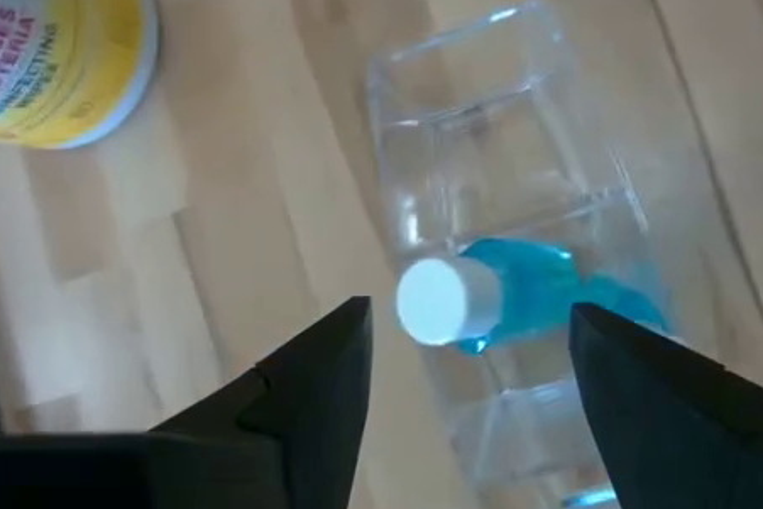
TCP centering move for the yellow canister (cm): left: 15.3, then up: 5.9
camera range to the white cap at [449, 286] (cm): 14.8
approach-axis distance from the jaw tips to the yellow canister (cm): 10.8
